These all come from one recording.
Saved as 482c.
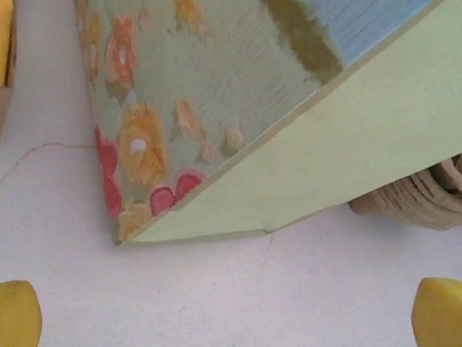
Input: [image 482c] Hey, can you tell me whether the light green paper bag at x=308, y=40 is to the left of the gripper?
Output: no
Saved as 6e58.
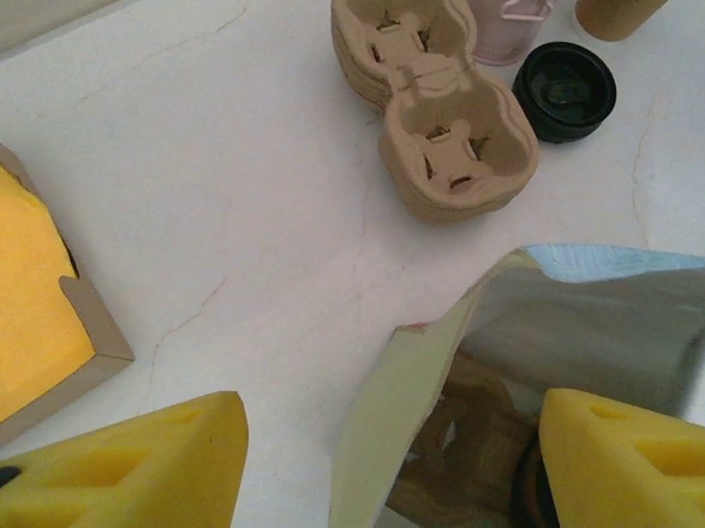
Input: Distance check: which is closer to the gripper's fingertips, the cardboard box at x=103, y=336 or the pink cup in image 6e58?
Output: the cardboard box
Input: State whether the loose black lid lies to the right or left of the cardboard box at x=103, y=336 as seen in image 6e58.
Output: right
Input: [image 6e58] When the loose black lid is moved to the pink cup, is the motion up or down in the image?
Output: up
